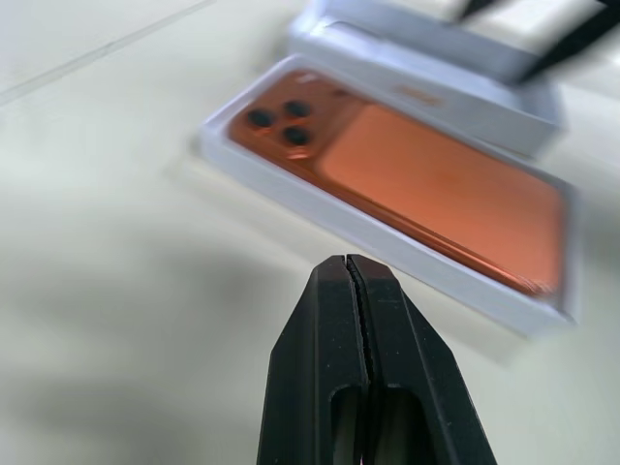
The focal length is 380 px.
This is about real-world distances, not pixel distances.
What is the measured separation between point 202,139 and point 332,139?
0.200 feet

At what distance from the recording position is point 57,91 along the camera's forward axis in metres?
0.201

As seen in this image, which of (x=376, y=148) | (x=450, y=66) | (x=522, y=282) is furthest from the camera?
(x=450, y=66)

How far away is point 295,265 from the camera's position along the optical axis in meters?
0.165

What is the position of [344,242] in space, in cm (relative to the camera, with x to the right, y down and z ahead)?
(1.6, 0.4, 17.9)

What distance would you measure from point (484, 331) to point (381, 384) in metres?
0.127

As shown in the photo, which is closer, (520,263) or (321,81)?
(520,263)

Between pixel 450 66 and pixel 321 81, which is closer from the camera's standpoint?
pixel 321 81

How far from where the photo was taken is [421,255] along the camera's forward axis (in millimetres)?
158

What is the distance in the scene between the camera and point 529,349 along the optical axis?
16.3 cm

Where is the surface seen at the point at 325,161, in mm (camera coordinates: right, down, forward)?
(7, -32, 170)

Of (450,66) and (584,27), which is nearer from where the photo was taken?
(584,27)

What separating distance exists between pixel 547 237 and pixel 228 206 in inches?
5.66

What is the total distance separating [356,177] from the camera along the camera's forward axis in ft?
0.552

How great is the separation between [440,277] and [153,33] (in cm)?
23.9

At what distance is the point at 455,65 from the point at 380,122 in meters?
0.133

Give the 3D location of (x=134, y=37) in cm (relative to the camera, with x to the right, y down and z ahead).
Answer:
(-11.4, -12.8, 24.6)

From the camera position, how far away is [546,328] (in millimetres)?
171

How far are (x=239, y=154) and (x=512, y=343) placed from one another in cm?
14.5

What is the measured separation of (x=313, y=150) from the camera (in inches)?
6.78

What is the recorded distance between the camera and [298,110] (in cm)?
18.6

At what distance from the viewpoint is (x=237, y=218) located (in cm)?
17.4

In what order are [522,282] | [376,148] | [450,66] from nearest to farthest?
1. [522,282]
2. [376,148]
3. [450,66]
